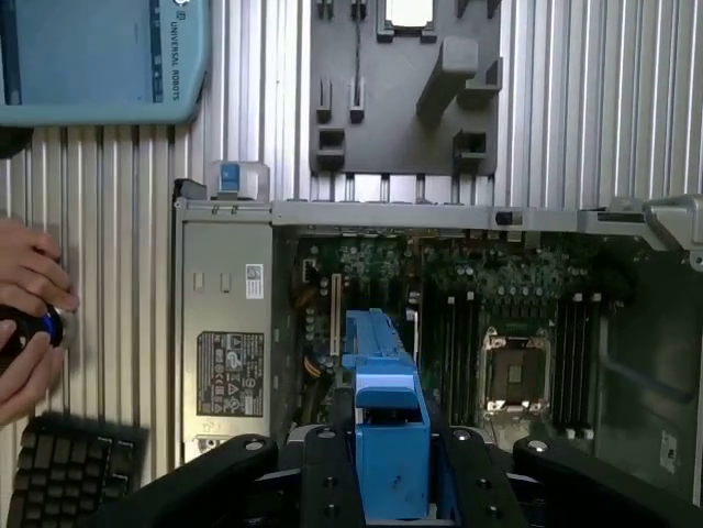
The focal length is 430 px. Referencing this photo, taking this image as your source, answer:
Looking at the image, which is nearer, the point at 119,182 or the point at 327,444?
the point at 327,444

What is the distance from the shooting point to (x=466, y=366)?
466mm

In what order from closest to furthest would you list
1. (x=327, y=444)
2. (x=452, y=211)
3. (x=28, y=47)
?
1. (x=327, y=444)
2. (x=452, y=211)
3. (x=28, y=47)

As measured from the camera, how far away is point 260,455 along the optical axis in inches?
3.79

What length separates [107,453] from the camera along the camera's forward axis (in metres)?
0.467

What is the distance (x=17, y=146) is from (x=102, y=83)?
0.136 m

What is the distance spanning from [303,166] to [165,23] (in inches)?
7.86

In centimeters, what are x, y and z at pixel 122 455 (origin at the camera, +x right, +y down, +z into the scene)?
(-25.1, 20.5, 47.1)

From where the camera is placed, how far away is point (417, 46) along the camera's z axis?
0.467 meters

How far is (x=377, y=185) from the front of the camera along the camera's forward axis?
1.577 feet

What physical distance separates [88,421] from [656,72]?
75.9cm

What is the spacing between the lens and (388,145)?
47.3cm

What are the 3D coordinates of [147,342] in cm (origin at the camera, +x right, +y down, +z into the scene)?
(-23.3, 8.4, 49.3)

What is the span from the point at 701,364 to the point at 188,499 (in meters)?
0.382

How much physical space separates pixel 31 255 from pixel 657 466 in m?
0.647

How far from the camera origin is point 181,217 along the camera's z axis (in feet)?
1.026

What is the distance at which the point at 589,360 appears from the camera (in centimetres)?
46.9

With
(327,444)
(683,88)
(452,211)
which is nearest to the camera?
(327,444)

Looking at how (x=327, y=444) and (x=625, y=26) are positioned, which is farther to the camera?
(x=625, y=26)

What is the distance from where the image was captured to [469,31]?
46.6 cm

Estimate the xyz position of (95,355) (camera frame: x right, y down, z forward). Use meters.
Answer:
(-0.296, 0.100, 0.495)

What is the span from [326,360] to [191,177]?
0.817ft
